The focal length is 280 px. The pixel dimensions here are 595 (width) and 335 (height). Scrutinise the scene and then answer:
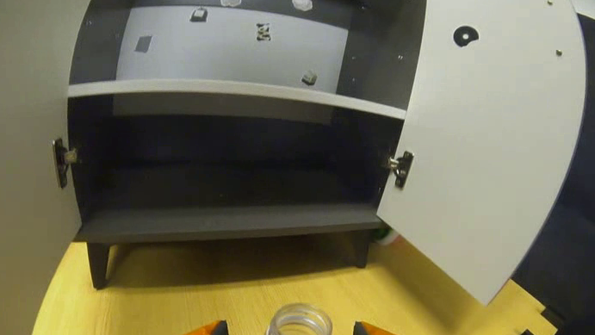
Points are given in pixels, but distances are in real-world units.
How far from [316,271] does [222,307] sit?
17.2cm

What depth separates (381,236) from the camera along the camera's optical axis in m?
0.514

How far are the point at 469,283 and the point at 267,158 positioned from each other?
0.469 metres

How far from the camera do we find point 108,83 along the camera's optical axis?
0.739 feet

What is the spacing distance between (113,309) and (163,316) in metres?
0.077

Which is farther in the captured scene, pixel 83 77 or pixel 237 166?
pixel 237 166

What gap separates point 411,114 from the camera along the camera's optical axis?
359mm

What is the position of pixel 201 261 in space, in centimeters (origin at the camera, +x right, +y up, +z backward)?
(-15.7, -16.8, -40.3)

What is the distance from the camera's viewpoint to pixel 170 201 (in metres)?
0.357

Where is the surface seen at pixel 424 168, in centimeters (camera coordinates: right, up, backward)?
(16.3, 0.4, -33.1)

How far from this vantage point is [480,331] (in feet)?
0.972

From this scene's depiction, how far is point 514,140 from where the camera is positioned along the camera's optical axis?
8.51 inches

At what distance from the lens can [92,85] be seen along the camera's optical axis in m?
0.218

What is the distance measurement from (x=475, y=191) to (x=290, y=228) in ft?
0.755

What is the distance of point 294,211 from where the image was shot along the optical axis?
0.381m

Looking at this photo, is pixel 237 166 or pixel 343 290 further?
pixel 237 166

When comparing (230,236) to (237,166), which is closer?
(230,236)

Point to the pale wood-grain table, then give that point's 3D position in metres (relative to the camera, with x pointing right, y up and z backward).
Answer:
(157, 303), at (-0.194, -0.202, -0.296)
